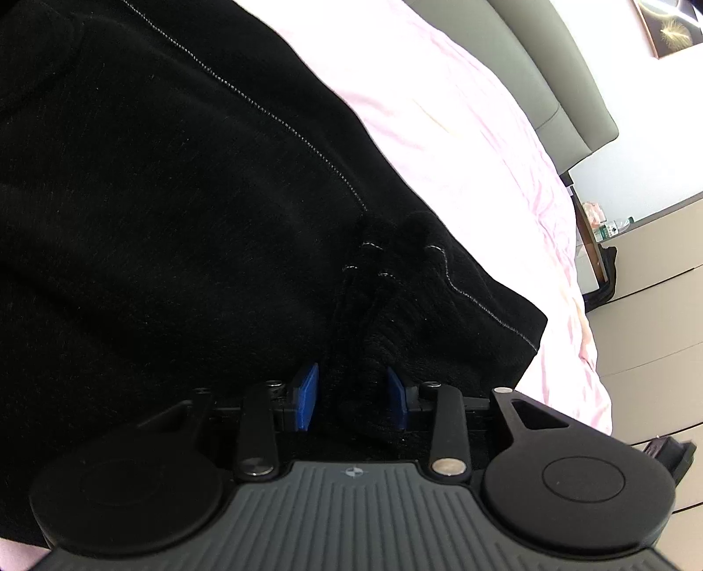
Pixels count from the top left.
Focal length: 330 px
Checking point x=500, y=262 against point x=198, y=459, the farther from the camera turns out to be point x=500, y=262.
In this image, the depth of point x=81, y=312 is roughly 9.6 centimeters.
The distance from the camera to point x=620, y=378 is 124.5 centimeters.
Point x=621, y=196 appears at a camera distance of 130.2 centimeters.
